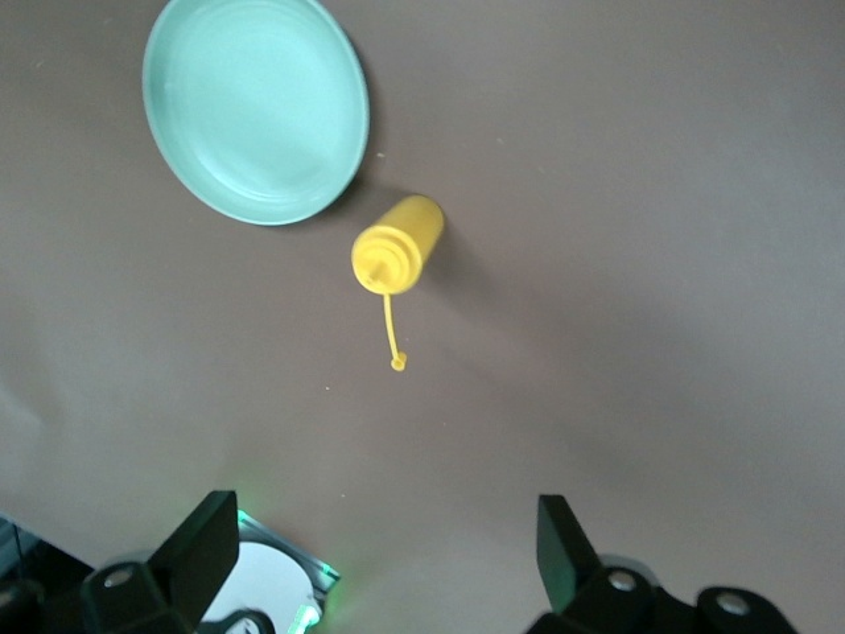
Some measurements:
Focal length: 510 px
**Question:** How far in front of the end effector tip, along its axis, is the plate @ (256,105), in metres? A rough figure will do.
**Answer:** 0.31 metres

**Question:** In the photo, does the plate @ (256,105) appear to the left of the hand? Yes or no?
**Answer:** yes

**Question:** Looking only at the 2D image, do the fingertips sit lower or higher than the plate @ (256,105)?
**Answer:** lower

